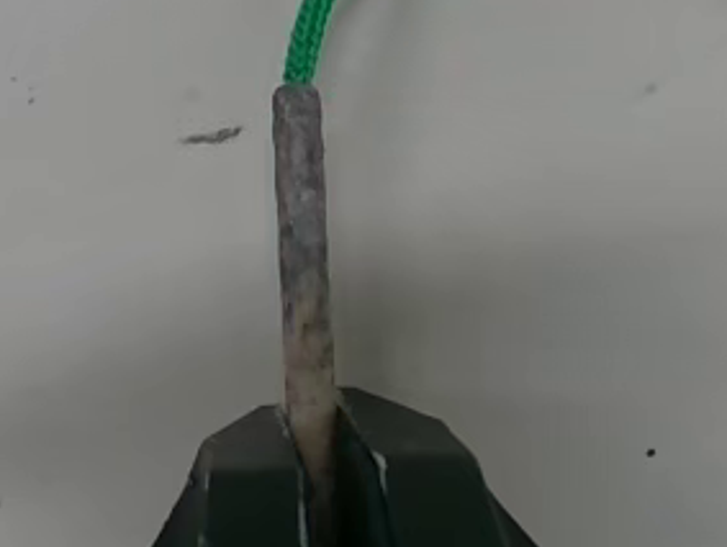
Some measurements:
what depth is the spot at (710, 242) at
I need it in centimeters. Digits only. 11.0
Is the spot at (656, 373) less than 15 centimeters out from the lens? yes
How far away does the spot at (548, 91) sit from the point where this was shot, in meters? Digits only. 0.111
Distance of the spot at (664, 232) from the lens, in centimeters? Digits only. 11.0
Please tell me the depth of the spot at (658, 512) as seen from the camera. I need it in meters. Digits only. 0.104
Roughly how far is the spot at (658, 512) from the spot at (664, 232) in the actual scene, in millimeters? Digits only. 29
